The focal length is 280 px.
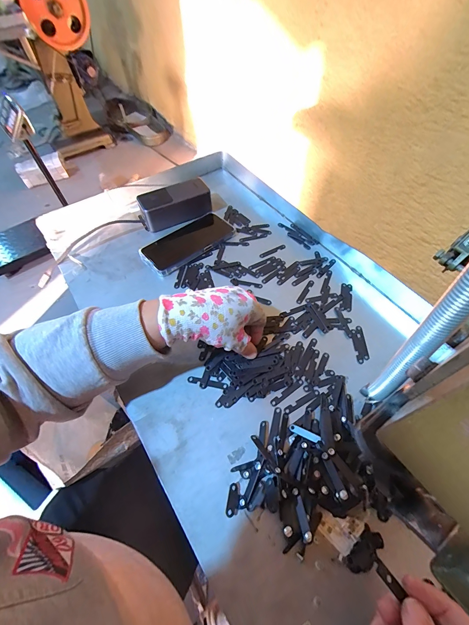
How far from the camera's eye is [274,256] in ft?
1.60

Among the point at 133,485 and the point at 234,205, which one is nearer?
the point at 133,485

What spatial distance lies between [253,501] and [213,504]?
0.136ft

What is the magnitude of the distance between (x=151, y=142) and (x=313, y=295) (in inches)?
86.65

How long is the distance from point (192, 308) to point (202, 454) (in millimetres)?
165

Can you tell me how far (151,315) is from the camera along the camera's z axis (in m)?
0.29

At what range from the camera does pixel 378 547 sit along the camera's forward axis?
269mm

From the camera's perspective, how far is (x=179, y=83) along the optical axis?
2.18 m

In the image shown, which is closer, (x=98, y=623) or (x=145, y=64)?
(x=98, y=623)

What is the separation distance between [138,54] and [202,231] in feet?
7.05

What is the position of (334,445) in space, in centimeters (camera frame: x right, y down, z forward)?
(10.5, 14.1, 30.0)

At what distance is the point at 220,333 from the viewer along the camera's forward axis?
0.31 meters

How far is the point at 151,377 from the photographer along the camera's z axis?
37.0 cm

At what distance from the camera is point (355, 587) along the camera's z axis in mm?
256

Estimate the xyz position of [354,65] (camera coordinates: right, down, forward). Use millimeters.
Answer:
(404, -830, 950)

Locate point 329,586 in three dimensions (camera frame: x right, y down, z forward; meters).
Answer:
(0.085, 0.247, 0.256)

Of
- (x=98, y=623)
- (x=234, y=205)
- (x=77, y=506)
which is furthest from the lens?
(x=234, y=205)

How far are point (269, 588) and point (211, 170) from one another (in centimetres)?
69.3

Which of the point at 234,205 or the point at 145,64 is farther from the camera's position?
the point at 145,64

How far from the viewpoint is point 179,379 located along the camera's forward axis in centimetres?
36.8

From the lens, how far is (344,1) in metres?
0.86

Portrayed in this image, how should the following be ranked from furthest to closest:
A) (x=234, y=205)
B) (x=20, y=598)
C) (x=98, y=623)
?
(x=234, y=205) > (x=98, y=623) > (x=20, y=598)

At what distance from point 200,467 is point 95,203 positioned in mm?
491
